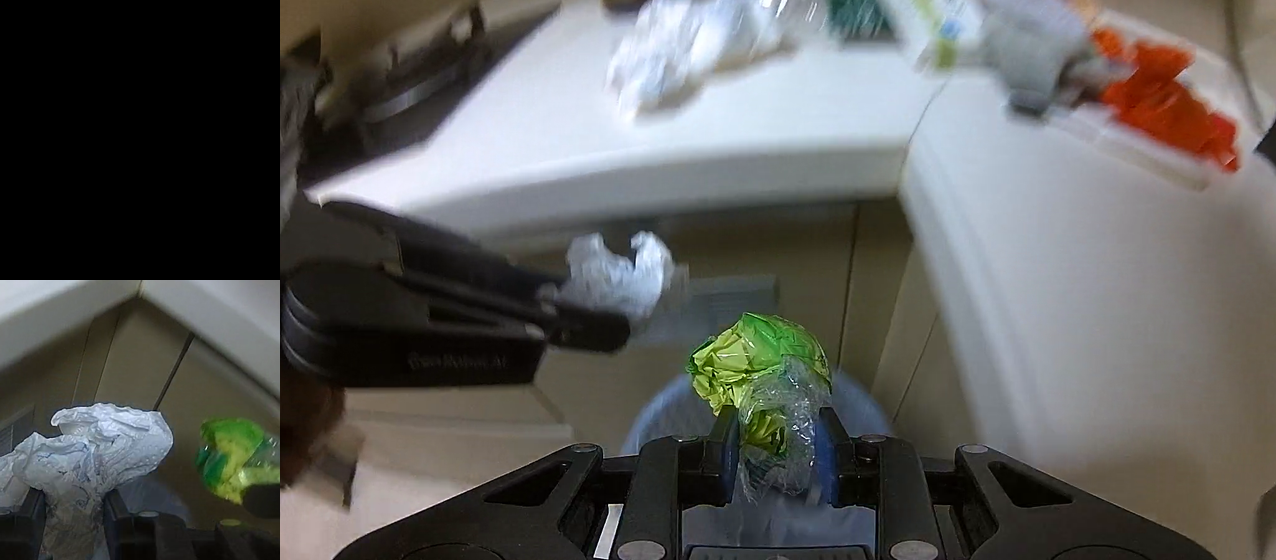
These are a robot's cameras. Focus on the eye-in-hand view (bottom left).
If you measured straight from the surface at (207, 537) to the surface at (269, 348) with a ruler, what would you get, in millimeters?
The distance is about 187 mm.

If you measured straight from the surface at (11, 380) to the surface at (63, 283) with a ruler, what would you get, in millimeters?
The distance is about 93 mm.

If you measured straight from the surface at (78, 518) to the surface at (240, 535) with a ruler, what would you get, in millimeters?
The distance is about 67 mm.

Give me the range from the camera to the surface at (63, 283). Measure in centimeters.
Somewhere near 20.9 cm.

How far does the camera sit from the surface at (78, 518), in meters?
Roughly 0.136 m from the viewpoint.

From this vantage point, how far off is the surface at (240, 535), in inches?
Roughly 3.6 in.

